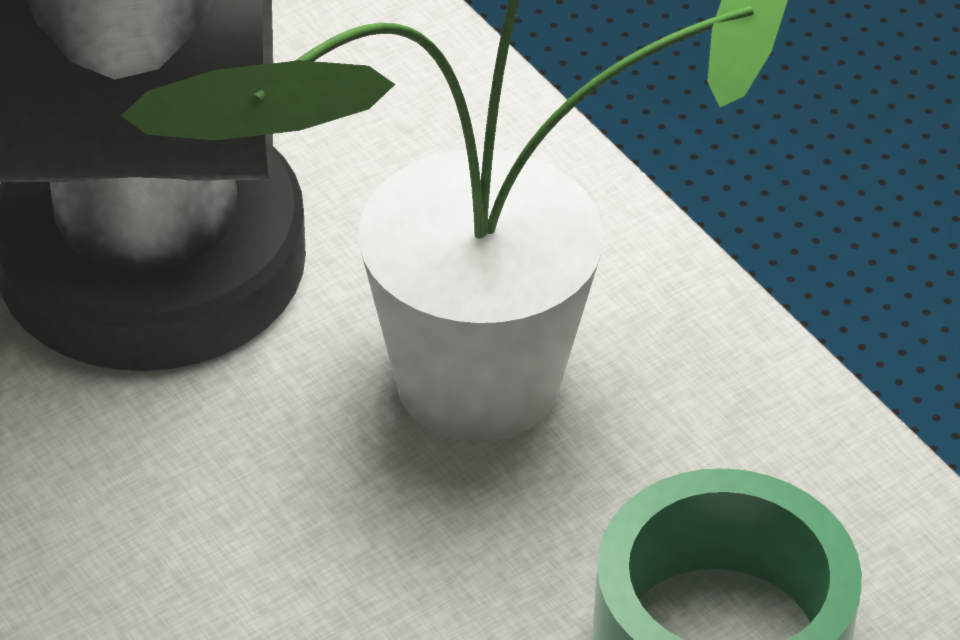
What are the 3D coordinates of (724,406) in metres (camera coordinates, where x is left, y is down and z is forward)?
(-0.102, 0.036, 1.210)

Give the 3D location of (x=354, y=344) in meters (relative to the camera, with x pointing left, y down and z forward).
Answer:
(0.054, 0.010, 1.231)

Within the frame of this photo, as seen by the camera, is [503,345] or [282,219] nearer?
[503,345]

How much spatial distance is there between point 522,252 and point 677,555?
0.14 metres

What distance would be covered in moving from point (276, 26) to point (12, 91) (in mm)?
265

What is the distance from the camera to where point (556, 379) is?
3.890 feet

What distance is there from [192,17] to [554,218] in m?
0.17

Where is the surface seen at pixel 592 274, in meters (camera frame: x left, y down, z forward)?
(-0.044, -0.018, 1.142)

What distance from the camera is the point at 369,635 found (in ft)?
3.70

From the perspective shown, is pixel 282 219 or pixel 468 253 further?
pixel 282 219

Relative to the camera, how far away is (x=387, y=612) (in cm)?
113.4

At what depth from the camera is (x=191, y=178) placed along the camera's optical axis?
1176 mm

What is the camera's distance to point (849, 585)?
3.563ft

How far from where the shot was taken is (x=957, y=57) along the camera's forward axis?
2456 mm

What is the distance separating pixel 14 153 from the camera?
1.14 meters

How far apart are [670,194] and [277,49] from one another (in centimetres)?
101.0

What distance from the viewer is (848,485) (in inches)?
46.54

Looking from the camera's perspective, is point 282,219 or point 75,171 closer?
point 75,171

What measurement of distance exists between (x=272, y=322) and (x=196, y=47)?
0.15 m

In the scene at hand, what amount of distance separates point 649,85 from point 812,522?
4.423ft

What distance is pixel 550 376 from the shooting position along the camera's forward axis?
1176 mm
